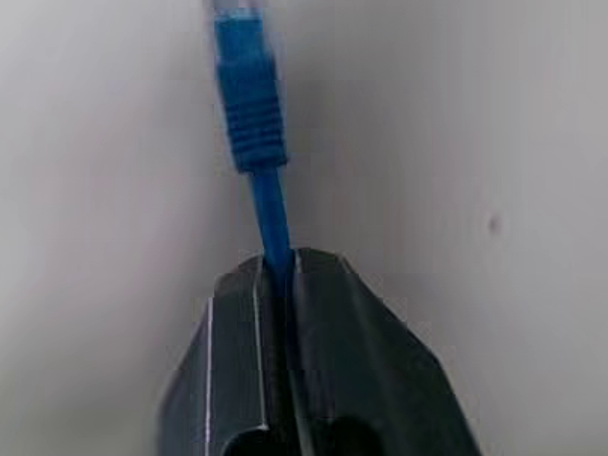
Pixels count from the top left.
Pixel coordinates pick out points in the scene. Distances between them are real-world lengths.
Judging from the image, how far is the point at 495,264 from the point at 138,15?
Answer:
About 3.0 in, straight-line.
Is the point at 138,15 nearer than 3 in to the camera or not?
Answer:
No
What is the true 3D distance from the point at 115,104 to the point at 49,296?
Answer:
They're about 1.4 in apart.
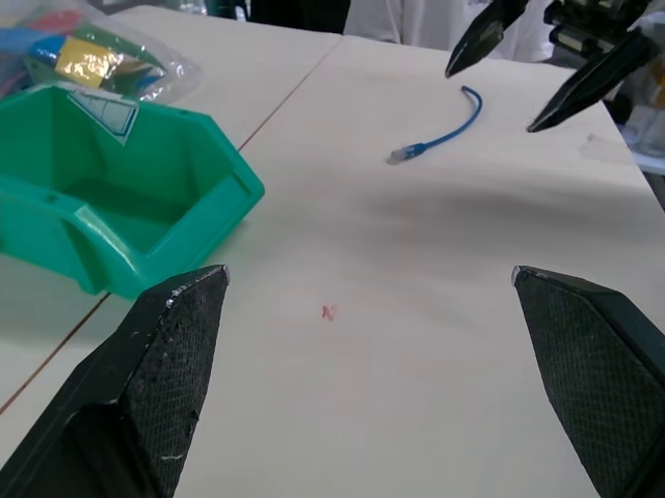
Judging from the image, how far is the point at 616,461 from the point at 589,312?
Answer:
About 0.9 in, straight-line.
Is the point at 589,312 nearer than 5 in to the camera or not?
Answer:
Yes
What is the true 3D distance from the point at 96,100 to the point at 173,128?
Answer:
They're about 2.6 in apart.
